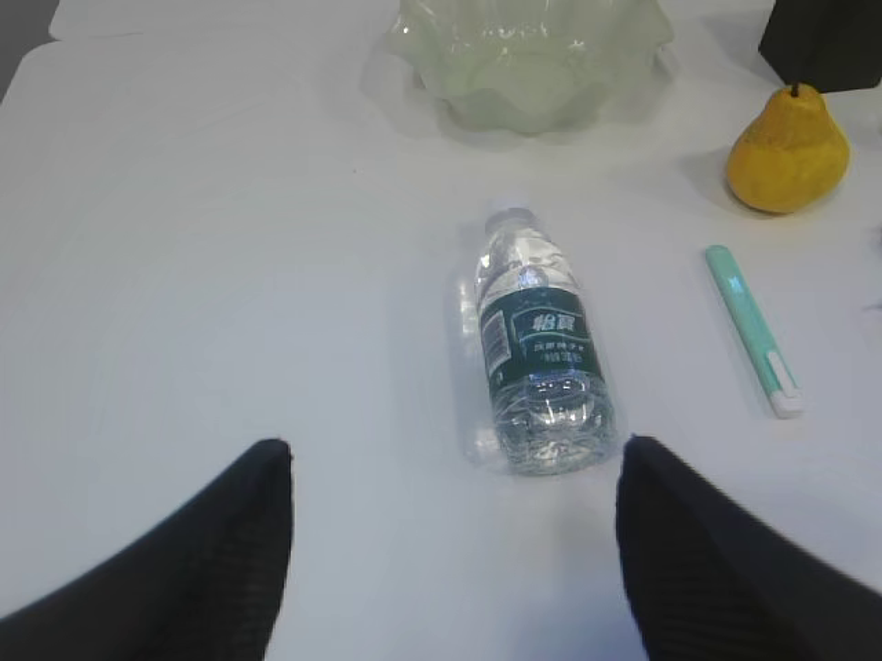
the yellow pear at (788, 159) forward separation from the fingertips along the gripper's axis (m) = 0.336
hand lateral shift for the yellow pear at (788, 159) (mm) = 214 to the right
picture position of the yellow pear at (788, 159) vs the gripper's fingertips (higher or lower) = higher
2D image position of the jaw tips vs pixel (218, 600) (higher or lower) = higher
